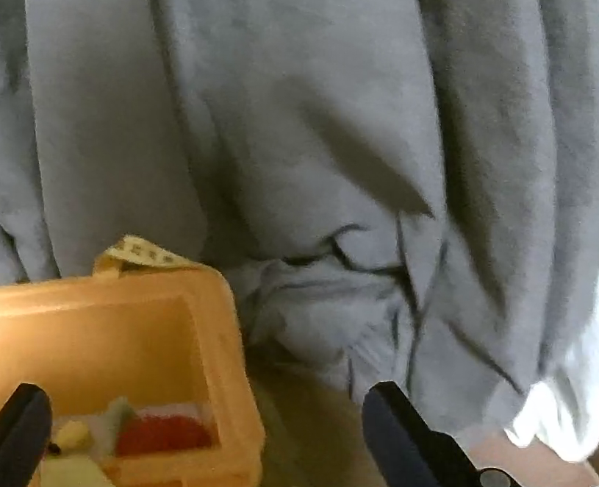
Report the depth value at the spot at (381,13). I need it in cm. No need to be exact. Format: JSON Answer: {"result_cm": 26}
Is it the case that the spot at (327,254) lies farther from the camera than the spot at (60,251)? Format: JSON Answer: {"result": true}
Quick one: depth of the spot at (148,262) in cm? No need to be exact. Format: JSON Answer: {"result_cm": 32}
distance camera the spot at (192,71)
I need it in cm. No need to be exact. Format: JSON Answer: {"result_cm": 36}
whats closer to the camera the spot at (519,152) or the spot at (108,394)
Format: JSON Answer: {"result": "spot at (519,152)"}
Between the spot at (192,71) and the spot at (519,152), what's the distance in cm? No need to be exact. Format: JSON Answer: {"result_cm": 26}
dist the spot at (148,262) to the spot at (108,394) in cm? No need to be exact. Format: JSON Answer: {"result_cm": 13}
